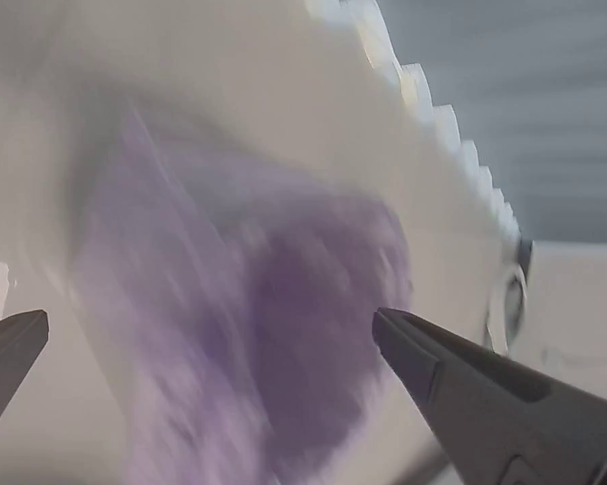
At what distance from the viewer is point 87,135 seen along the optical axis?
0.300 meters

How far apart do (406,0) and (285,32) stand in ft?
0.817

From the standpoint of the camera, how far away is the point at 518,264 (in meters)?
1.793

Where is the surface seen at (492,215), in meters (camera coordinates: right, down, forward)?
(0.763, -0.075, 1.406)

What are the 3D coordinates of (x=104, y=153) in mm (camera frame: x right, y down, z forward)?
(-206, -87, 319)

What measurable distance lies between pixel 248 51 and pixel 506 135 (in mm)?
736

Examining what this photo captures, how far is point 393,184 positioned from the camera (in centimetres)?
83.2

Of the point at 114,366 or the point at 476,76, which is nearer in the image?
the point at 114,366

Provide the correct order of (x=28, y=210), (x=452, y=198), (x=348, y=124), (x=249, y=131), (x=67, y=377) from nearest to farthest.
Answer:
(x=28, y=210) → (x=67, y=377) → (x=249, y=131) → (x=348, y=124) → (x=452, y=198)

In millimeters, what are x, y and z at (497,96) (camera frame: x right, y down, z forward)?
(440, -287, 710)

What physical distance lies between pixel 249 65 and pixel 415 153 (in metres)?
0.576

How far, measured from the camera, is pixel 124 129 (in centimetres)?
33.1

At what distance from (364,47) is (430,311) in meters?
0.715

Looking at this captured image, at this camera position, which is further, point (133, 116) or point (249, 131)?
point (249, 131)

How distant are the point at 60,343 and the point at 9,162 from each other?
201mm

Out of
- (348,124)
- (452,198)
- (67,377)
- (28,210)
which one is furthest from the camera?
(452,198)

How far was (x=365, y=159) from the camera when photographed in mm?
727

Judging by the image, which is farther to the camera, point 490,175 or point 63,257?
point 490,175

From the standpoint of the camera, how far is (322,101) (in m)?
0.595

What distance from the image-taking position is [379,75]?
2.445 feet

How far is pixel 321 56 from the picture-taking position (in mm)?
579

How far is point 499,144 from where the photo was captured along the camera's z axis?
0.926 m

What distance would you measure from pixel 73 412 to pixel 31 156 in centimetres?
29.9
